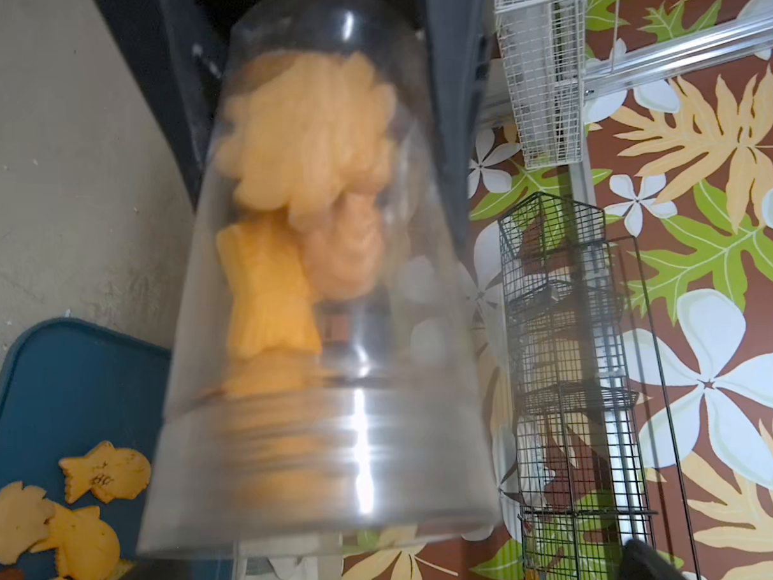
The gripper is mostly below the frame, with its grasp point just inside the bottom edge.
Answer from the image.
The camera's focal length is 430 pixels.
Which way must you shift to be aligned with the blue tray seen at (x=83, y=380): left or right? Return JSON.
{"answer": "left"}
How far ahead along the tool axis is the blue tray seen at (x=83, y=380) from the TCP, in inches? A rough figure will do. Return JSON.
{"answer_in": 8}
